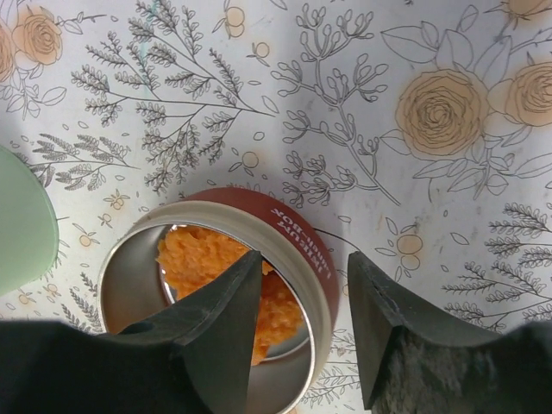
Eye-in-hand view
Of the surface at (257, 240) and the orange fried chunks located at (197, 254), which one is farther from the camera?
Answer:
orange fried chunks located at (197, 254)
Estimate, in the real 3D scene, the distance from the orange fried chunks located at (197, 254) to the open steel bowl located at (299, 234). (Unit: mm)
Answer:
48
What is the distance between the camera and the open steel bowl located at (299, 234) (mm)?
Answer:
172
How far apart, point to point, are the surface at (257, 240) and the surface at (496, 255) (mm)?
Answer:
117
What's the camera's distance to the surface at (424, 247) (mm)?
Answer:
183
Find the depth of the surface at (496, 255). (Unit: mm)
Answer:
173
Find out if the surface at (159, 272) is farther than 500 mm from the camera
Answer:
no
